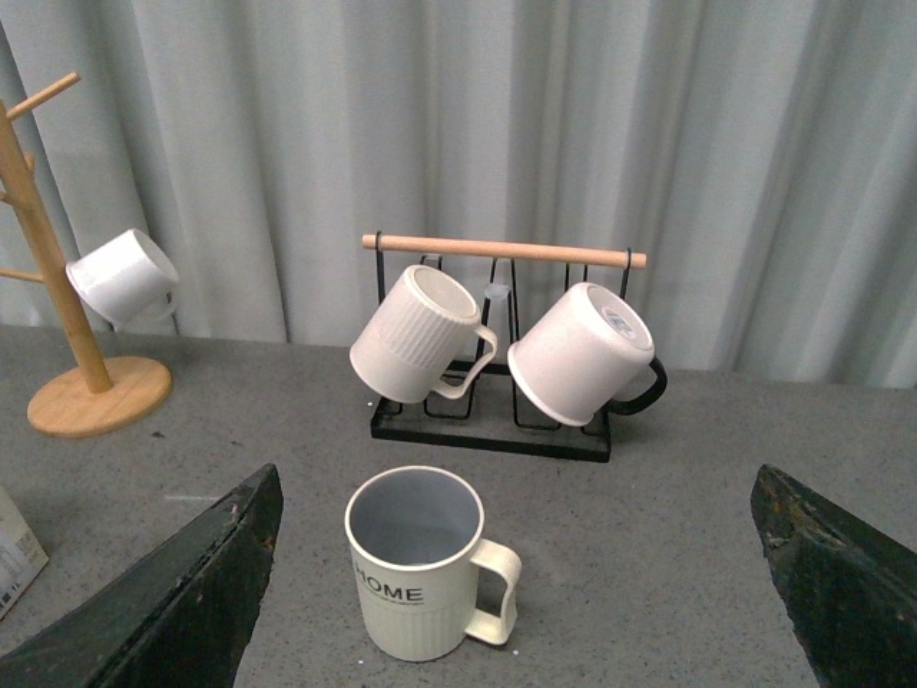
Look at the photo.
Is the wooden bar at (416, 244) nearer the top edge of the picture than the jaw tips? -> Yes.
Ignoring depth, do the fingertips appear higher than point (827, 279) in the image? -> No.
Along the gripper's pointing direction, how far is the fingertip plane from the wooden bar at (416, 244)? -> 0.414 metres.
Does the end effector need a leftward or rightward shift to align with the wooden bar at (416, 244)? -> Left.
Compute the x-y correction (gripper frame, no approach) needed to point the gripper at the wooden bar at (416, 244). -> Left 0.048 metres / down 0.104 metres.
